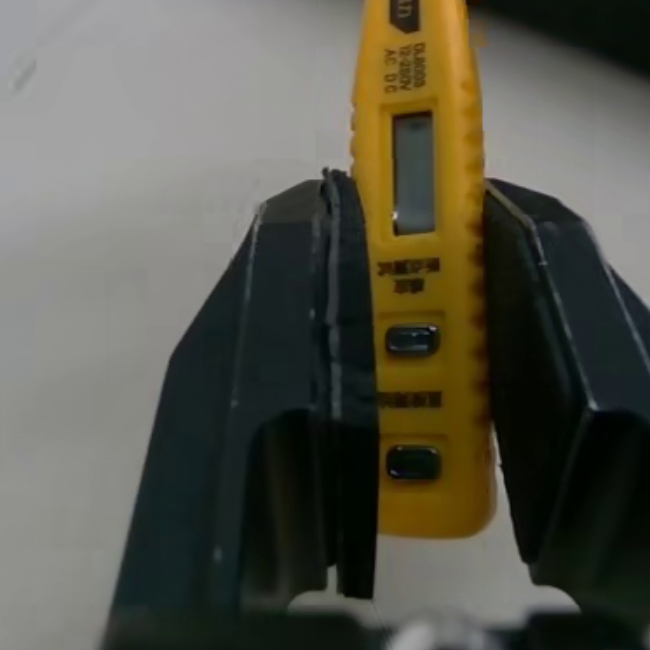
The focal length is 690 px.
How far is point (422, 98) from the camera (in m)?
0.088
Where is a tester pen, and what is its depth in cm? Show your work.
Position in the image: (415, 173)
Edge pixels: (355, 184), (482, 178)
Apparent size = √((482 - 355)² + (184 - 178)²) = 127 px
Physical size ≈ 1.6 cm
Depth = focal length · physical size / apparent size = 690 · 1.6 / 127 = 8.7 cm
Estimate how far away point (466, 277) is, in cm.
8.1
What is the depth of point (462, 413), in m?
0.078
